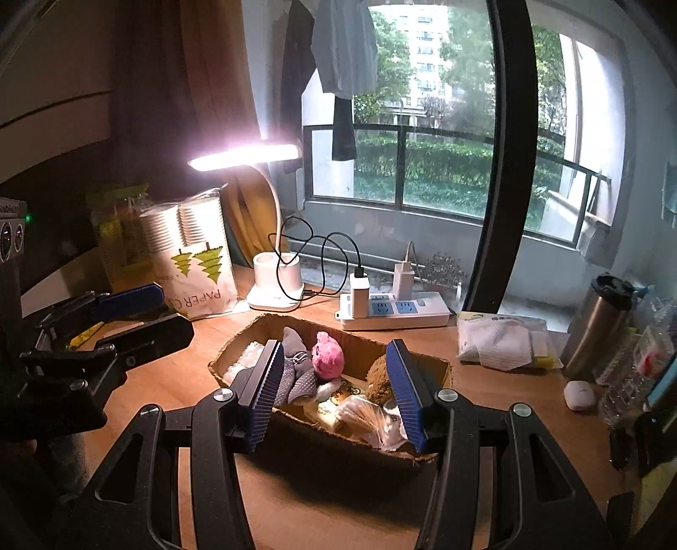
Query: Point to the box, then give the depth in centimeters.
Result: <237, 356>, 31.1cm
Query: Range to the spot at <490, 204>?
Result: Maybe 43.0cm.
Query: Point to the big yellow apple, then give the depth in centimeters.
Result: I'd need a view that shows the big yellow apple, and this one doesn't.
